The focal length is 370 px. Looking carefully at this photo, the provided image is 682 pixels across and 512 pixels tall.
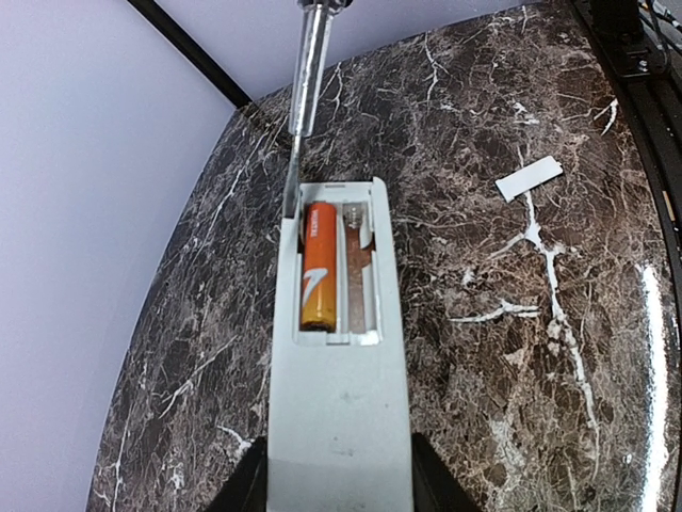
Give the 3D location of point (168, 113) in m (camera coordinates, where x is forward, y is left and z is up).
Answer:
(0.678, 0.344, 0.302)

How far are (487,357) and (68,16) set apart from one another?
85.7 cm

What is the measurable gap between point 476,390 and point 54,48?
0.81 meters

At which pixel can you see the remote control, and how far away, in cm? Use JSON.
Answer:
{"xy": [336, 428], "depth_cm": 8.1}

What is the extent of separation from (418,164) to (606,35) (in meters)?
0.29

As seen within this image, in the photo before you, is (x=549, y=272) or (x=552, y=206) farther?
(x=552, y=206)

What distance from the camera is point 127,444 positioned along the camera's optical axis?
0.43 m

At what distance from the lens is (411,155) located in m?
0.39

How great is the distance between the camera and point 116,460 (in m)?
0.43

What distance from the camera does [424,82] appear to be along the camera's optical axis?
1.468ft

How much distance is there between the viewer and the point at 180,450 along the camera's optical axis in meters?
0.37

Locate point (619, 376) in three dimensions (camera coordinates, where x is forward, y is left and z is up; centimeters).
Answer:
(18.3, -19.2, -7.9)

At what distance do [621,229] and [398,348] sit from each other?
251mm

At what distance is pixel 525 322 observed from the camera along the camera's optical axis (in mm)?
241

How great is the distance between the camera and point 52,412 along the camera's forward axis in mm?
439

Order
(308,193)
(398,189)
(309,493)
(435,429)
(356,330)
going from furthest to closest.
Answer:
1. (398,189)
2. (435,429)
3. (308,193)
4. (356,330)
5. (309,493)

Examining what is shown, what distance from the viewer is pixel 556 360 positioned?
0.705ft

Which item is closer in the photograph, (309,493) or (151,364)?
(309,493)
